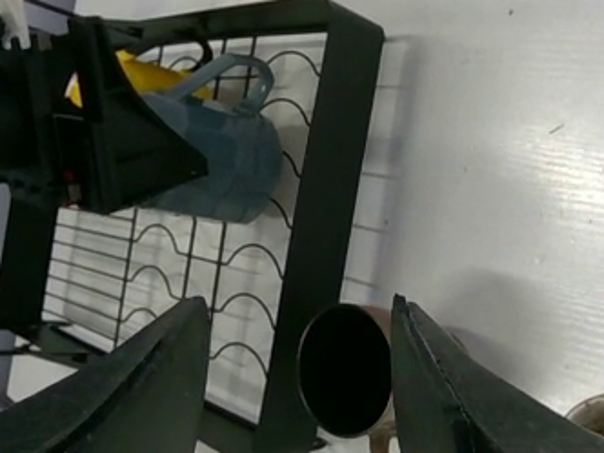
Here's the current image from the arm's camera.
1. At what distance from the camera does pixel x=110, y=184 appear?
14.4 inches
2. how far is pixel x=353, y=51 from pixel x=359, y=230 in real life
4.6 inches
3. Is the distance from the camera to pixel x=11, y=30 smaller than the distance from the camera to pixel x=359, y=230?
Yes
4. Can you tell how far pixel x=488, y=55 is from the camera?
16.5 inches
5. Checking: how far is pixel x=488, y=55 from pixel x=319, y=13?
4.3 inches
6. Depth reading at pixel x=415, y=4?
18.2 inches
